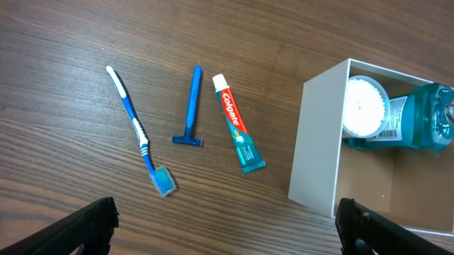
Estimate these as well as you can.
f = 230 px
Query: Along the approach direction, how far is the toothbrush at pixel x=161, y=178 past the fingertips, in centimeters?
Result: 17.2
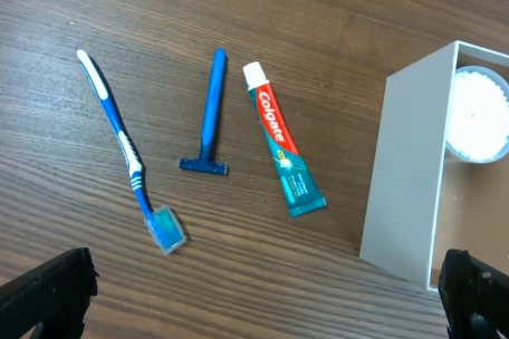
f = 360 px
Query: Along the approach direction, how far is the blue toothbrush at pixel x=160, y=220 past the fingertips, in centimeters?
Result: 17.2
